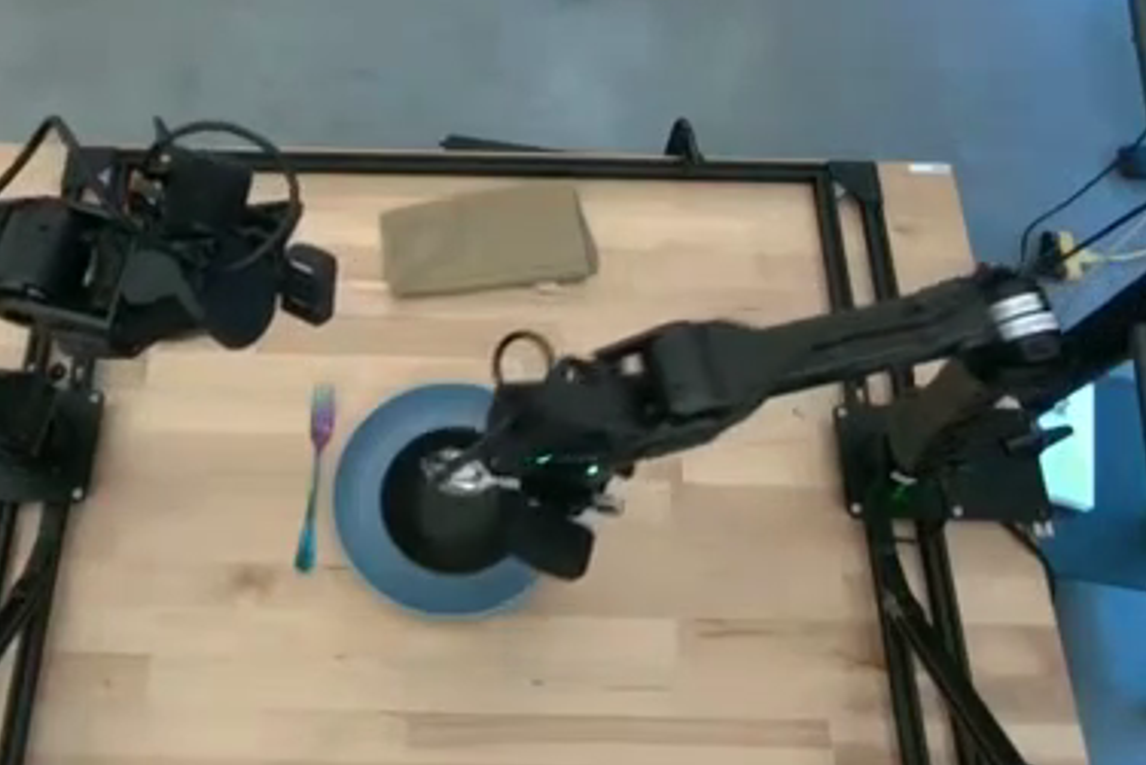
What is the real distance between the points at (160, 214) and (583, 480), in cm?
38.1
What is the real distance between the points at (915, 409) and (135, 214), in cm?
70.6
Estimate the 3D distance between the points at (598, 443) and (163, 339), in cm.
29.9
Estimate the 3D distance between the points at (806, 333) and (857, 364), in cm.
3.8
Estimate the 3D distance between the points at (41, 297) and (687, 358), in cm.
40.5
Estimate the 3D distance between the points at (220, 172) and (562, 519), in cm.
36.4
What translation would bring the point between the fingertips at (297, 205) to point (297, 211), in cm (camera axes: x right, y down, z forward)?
0.2, 0.6, -1.4
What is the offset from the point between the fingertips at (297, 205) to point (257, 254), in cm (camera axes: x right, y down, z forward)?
-1.6, 4.5, -7.9
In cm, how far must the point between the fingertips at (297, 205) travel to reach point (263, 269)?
10.2
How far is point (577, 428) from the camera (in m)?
0.661
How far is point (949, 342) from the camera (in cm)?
62.8
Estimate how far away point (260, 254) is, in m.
0.699
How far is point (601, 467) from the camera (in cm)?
73.5
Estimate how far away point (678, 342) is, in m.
0.642
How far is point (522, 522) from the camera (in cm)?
74.8
